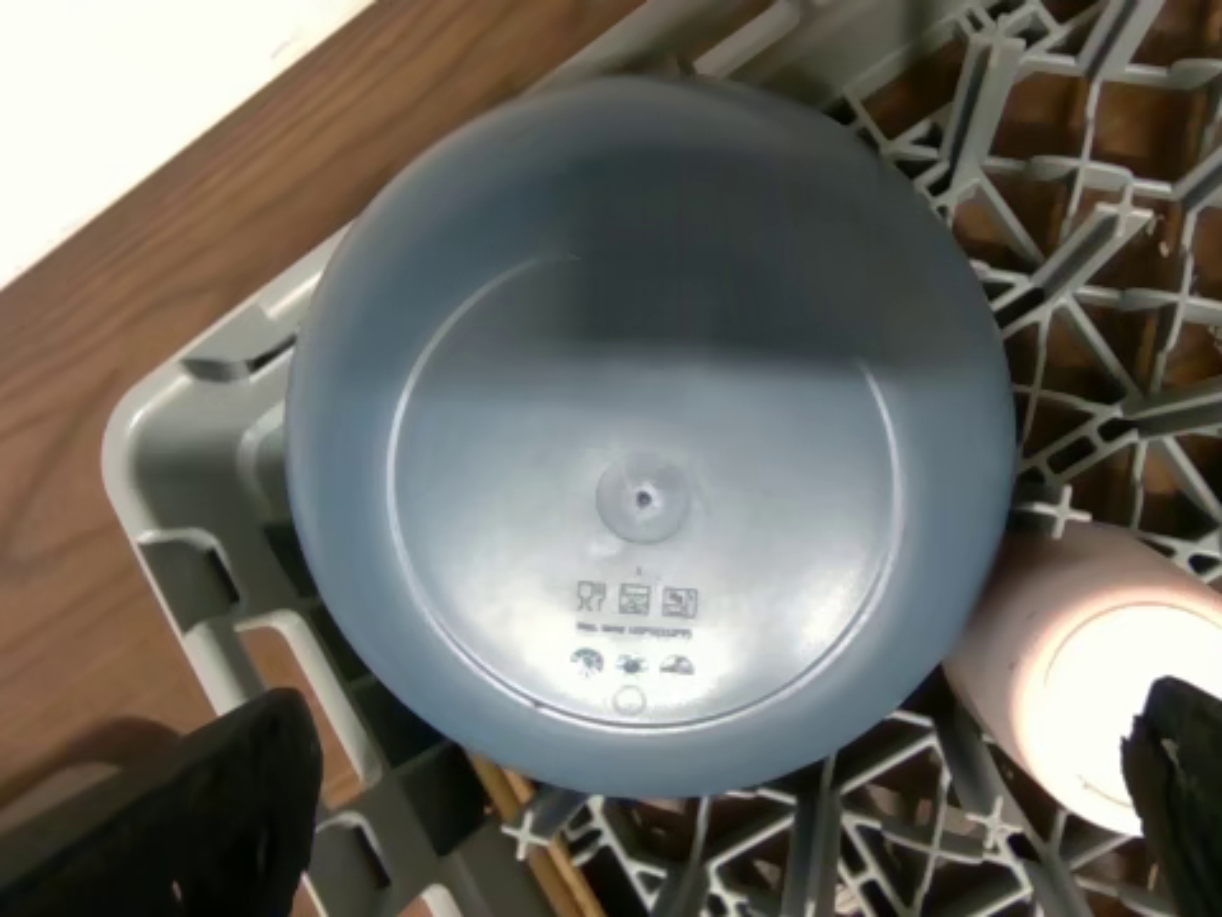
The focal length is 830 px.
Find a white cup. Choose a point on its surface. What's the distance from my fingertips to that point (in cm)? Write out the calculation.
Where the fingertips would meet: pixel (708, 758), depth ≈ 9.5 cm
White cup: pixel (1093, 622), depth ≈ 17.9 cm
Ahead = object depth - fingertip depth = 17.9 - 9.5 = 8.4 cm
Right of the fingertips ≈ 8.3 cm
Down from the fingertips ≈ 0.2 cm
Straight-line distance = √(ahead² + right² + down²) = √(8.4² + 8.3² + 0.2²) = 11.8 cm
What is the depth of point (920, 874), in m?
0.272
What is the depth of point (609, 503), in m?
0.191
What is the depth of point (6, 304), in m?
0.367
